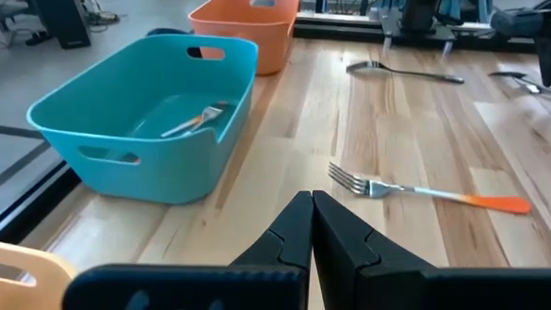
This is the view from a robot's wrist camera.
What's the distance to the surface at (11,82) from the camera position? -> 93.6 inches
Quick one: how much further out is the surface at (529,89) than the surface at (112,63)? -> 4.0 inches
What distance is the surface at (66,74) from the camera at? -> 97.8 inches
